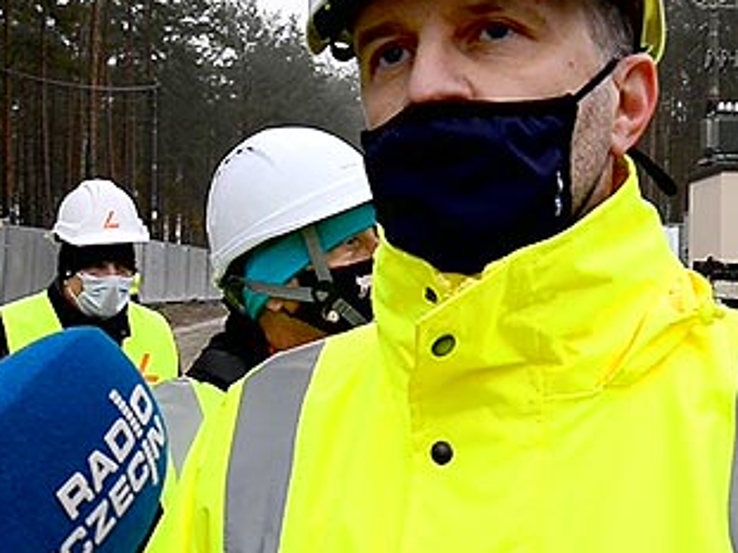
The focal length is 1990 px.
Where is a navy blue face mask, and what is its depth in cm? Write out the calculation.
Position in the image: (475, 176)
Edge pixels: (378, 210), (620, 60)
Apparent size = √((620 − 378)² + (210 − 60)²) = 285 px
Real size ≈ 22.5 cm
Depth = focal length × real size ÷ apparent size = 1990 × 22.5 ÷ 285 = 157.1 cm
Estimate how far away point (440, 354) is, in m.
1.506
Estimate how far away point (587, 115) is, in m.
1.595
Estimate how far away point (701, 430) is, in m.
1.475
